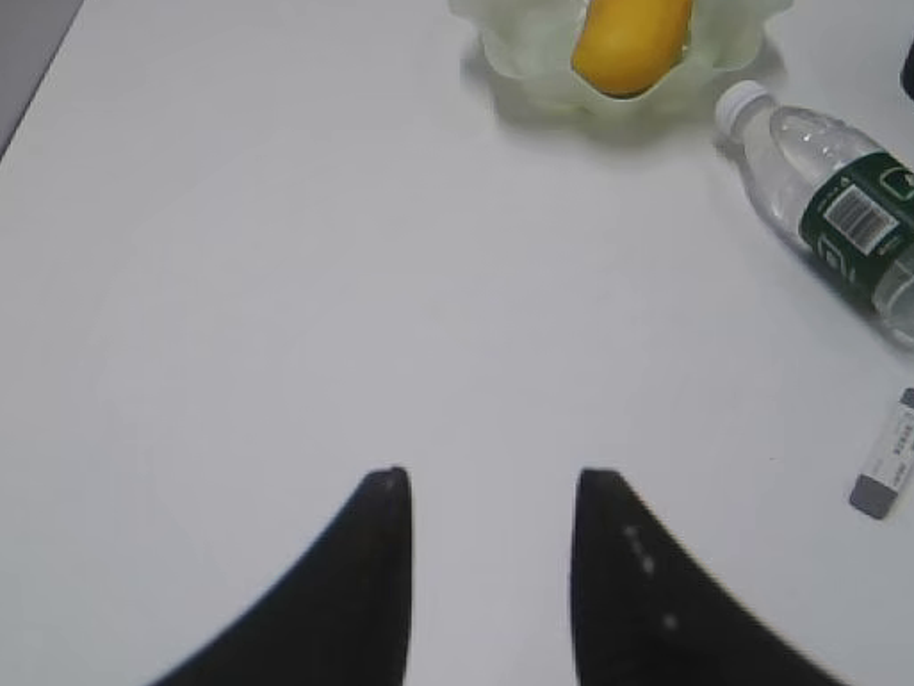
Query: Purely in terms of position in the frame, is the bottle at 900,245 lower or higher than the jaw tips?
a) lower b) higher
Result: b
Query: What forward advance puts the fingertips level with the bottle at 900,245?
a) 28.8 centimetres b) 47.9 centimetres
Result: a
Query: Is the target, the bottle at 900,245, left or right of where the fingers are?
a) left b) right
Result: b
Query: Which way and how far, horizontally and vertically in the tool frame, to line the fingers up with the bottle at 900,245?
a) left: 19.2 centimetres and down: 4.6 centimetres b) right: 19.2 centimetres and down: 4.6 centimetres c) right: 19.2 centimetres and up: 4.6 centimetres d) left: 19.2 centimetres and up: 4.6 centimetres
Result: b
